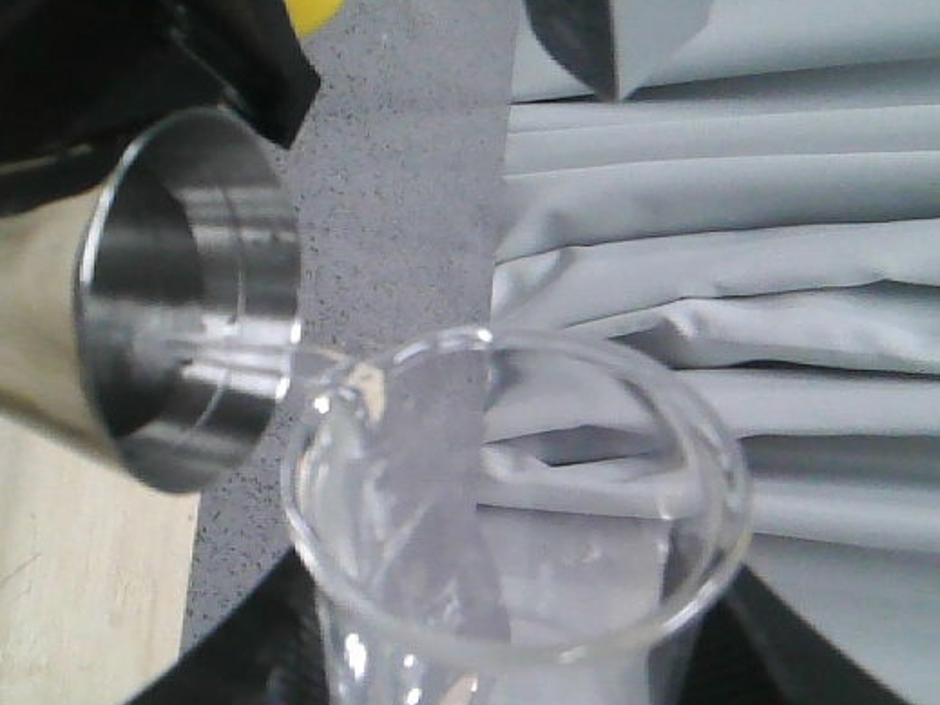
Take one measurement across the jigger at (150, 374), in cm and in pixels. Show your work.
Actual size ≈ 4.0 cm
Edge pixels: (64, 196), (203, 484)
Size in the image = √((203 - 64)² + (484 - 196)²) = 320 px
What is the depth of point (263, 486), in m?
0.373
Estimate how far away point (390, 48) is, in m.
0.457
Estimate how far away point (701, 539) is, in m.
0.106
